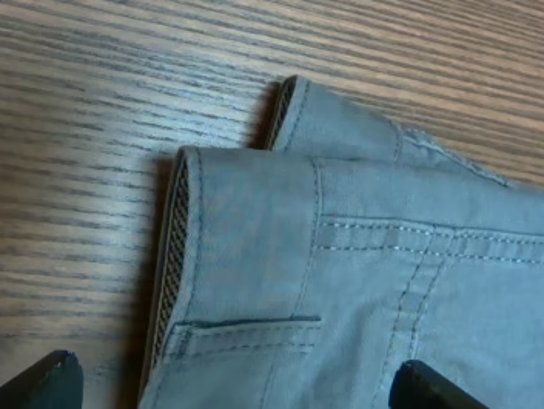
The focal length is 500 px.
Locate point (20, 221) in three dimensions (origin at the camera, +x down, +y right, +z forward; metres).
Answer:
(0.005, -0.073, 0.140)

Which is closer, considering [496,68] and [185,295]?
[185,295]

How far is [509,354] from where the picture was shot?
0.180 m

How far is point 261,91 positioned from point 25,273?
92 mm

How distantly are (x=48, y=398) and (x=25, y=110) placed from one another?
9.1 cm

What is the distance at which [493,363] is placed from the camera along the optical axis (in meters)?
0.178

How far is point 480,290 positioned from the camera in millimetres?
170

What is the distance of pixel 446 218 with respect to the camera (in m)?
0.158

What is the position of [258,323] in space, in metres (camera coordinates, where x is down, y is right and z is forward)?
(0.032, -0.004, 0.134)

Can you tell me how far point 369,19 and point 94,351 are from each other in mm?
144

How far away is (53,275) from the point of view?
0.471ft

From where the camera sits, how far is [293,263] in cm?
13.7

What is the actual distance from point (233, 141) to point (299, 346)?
6.7 centimetres

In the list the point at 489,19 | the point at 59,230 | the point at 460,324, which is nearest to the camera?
the point at 59,230

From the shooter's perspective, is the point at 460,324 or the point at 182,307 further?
the point at 460,324

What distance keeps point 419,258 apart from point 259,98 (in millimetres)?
72

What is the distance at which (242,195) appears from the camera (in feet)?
0.422

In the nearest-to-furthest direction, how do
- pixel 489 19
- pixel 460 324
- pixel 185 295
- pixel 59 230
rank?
1. pixel 185 295
2. pixel 59 230
3. pixel 460 324
4. pixel 489 19

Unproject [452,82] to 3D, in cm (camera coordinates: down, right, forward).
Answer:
(-4.6, 6.8, 19.3)

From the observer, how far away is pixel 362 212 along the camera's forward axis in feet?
0.474

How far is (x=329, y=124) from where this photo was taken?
153mm

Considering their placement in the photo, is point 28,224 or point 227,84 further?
point 227,84

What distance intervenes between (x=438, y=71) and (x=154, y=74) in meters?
0.106
